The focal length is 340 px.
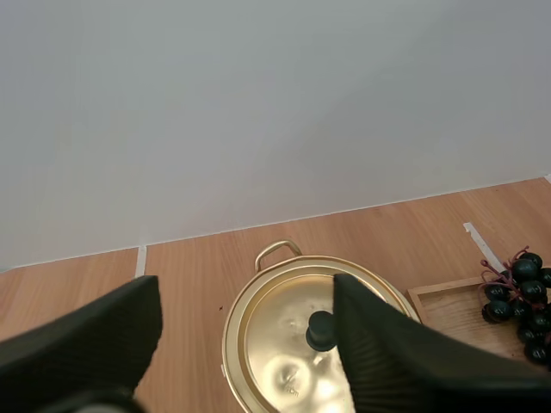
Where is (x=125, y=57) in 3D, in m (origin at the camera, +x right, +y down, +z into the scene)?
(-0.134, -0.128, 0.285)

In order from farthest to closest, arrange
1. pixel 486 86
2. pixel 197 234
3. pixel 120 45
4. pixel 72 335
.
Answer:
pixel 197 234 > pixel 486 86 > pixel 120 45 > pixel 72 335

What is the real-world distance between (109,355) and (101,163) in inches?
12.92

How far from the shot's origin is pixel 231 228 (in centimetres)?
47.4

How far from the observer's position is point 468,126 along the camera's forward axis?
0.406 meters

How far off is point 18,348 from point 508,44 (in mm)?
434

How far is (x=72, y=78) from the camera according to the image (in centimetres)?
29.1

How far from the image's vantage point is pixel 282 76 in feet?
1.054

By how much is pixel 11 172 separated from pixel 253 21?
11.66 inches

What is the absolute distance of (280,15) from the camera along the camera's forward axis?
28.1cm

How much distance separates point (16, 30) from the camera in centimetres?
25.9

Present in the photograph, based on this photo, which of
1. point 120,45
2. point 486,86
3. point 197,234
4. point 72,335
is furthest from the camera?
point 197,234

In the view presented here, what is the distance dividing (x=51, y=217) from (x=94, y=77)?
0.206 meters

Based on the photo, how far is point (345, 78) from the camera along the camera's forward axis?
1.097 ft

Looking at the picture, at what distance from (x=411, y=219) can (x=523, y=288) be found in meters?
0.166

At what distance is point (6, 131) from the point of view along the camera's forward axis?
1.038 feet

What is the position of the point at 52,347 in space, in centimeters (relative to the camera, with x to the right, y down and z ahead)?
(-4.5, 2.8, 6.5)

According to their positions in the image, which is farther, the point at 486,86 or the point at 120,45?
the point at 486,86

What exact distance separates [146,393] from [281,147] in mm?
296

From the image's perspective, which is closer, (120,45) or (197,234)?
(120,45)

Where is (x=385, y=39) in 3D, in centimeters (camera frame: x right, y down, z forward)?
(9.7, -15.6, 31.1)

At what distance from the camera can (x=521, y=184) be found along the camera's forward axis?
49.7 centimetres
